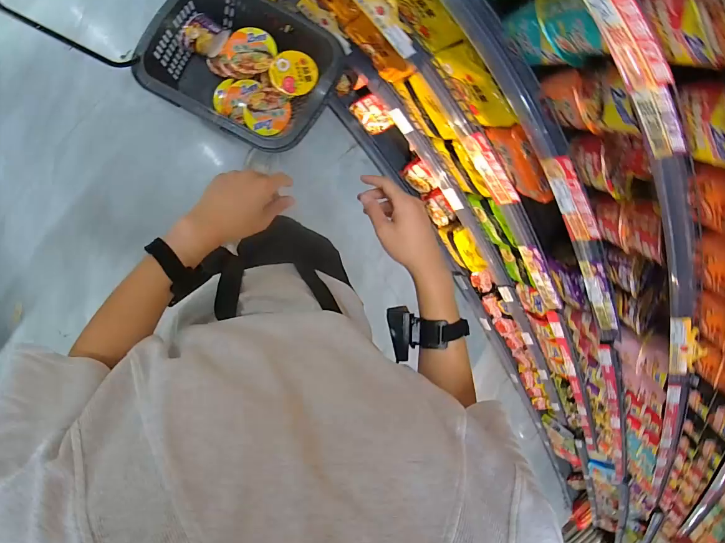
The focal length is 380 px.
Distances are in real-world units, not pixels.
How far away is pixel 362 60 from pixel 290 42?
227 mm

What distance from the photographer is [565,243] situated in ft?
3.341

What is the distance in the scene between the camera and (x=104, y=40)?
41.37 inches

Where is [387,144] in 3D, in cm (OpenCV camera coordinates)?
(10.7, -48.3, 142.0)

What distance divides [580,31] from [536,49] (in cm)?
11.3

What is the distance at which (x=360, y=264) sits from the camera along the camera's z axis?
1693mm

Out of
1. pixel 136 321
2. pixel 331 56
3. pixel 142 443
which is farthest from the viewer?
pixel 331 56

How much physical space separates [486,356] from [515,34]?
1.979m

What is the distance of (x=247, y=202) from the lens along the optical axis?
0.436 metres

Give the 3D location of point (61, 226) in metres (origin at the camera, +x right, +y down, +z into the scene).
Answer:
(-1.155, -0.180, 1.142)

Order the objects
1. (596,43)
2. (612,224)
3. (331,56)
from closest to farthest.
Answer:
(596,43) → (612,224) → (331,56)

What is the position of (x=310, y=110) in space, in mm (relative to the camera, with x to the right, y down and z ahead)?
(-129, -441, 978)

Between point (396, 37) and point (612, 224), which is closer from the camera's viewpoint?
point (612, 224)

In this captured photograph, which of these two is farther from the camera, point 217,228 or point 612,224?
point 612,224

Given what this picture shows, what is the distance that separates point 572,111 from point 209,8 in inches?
43.10

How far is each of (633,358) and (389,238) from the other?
93.4cm

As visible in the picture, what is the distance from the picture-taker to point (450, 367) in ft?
1.506

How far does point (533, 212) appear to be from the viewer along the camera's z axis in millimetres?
1017

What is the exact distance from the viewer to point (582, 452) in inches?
82.97

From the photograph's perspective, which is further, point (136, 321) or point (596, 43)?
point (596, 43)

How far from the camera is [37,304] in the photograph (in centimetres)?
117.1

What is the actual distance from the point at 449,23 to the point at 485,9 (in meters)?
0.147

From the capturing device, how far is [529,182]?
0.874 metres
